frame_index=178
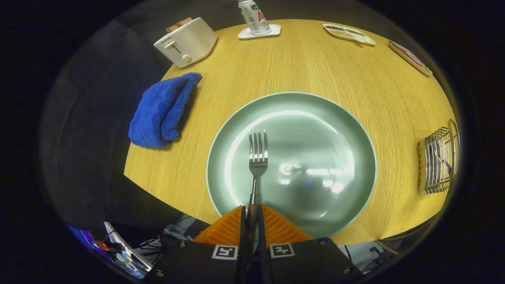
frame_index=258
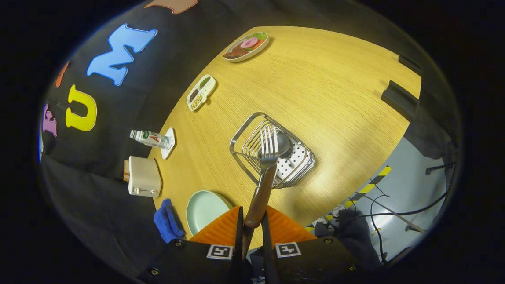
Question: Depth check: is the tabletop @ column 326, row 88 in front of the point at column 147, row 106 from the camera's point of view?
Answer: yes

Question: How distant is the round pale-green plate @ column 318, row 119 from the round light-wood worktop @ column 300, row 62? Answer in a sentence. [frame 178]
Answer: Measured point to point, the round light-wood worktop @ column 300, row 62 and the round pale-green plate @ column 318, row 119 are 7.2 in apart.

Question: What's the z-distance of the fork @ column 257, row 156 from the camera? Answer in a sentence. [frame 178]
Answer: The z-distance from the camera to the fork @ column 257, row 156 is 7.5 in.

